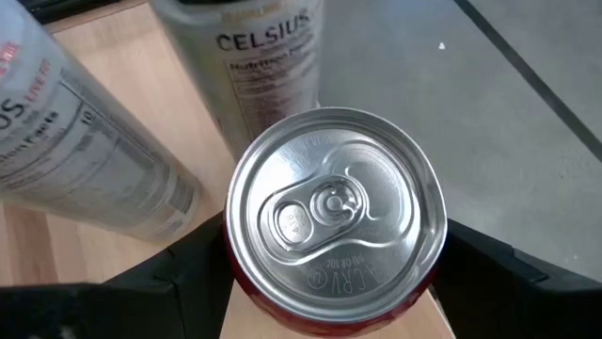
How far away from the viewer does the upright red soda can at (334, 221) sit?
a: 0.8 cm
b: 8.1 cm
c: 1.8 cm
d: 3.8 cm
b
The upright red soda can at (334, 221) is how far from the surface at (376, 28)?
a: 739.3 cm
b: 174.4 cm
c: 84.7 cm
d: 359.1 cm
b
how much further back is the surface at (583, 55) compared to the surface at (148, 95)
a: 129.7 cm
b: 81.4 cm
a
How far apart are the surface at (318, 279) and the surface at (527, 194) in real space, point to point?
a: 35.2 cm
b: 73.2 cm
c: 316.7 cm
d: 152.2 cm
d
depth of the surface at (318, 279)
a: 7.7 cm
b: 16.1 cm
a
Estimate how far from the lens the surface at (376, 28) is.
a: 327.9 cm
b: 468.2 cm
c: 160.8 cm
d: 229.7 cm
c
